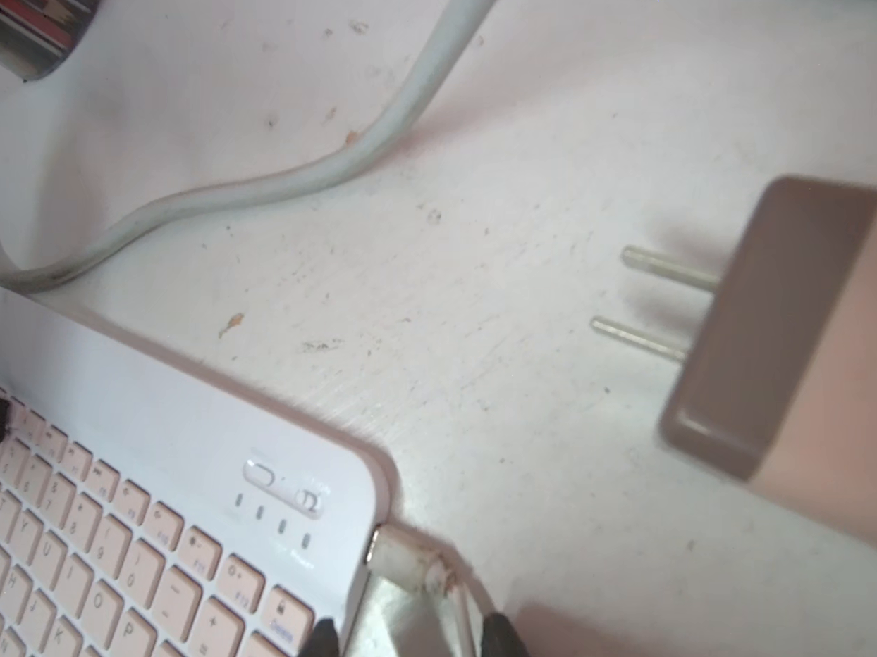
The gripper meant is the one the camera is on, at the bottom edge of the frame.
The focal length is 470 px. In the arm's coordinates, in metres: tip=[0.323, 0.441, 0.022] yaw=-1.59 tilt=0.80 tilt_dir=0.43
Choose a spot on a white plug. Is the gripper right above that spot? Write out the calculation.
White plug: pixel (405, 559)
Spot straight below the gripper: (430, 634)
Gap right in the image ≈ -0.004 m
Gap up in the image ≈ 0.014 m
Image right, in the arm's axes = (cos(yaw), sin(yaw)) = (cos(-1.59), sin(-1.59)) = (-0.019, -1.000)
Image up, in the arm's axes = (-sin(yaw), cos(yaw)) = (1.000, -0.019)
Move = gap right × image right + gap up × image up = -0.004 × (-0.019, -1.000) + 0.014 × (1.000, -0.019) = (0.014, 0.004) m
Target = tip + move = (0.323, 0.441) + (0.014, 0.004) = (0.337, 0.445) m
Distance to move = √(0.014² + 0.004²) = 0.015 m
Lined up (within 0.02 m)? 0.015 < 0.02, so yes
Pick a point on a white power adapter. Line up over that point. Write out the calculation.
White power adapter: pixel (859, 390)
Spot straight below the gripper: (430, 634)
Gap right in the image ≈ 0.069 m
Gap up in the image ≈ 0.039 m
Image right, in the arm's axes = (cos(yaw), sin(yaw)) = (cos(-1.59), sin(-1.59)) = (-0.019, -1.000)
Image up, in the arm's axes = (-sin(yaw), cos(yaw)) = (1.000, -0.019)
Move = gap right × image right + gap up × image up = 0.069 × (-0.019, -1.000) + 0.039 × (1.000, -0.019) = (0.038, -0.070) m
Target = tip + move = (0.323, 0.441) + (0.038, -0.070) = (0.361, 0.371) m
Distance to move = √(0.038² + (-0.070)²) = 0.080 m
Lined up already (within 0.02 m)? 0.080 ≥ 0.02, so no
